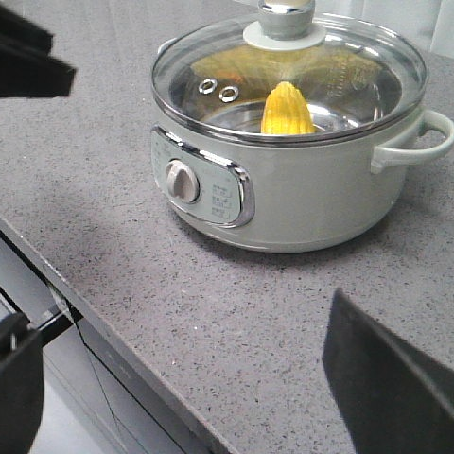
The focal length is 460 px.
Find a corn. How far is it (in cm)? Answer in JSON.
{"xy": [286, 115], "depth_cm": 44.1}
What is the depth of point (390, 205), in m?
0.419
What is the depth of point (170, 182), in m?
0.398
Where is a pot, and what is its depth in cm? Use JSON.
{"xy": [259, 191], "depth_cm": 36.5}
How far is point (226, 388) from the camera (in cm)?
34.8
